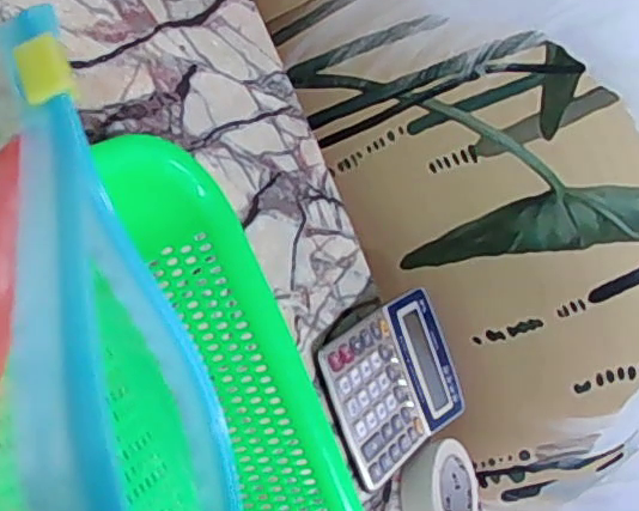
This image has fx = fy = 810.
Q: Depth-wise, the point at (443,493) or the point at (345,510): which comes first?
(1) the point at (345,510)
(2) the point at (443,493)
A: 1
Q: Assess if the point at (271,303) is at a larger distance from the camera than the point at (293,242).
(1) Yes
(2) No
A: 2
Q: Along the viewing direction, how far away is the point at (467,28)?
(1) 77.1 cm
(2) 136.9 cm
A: 1
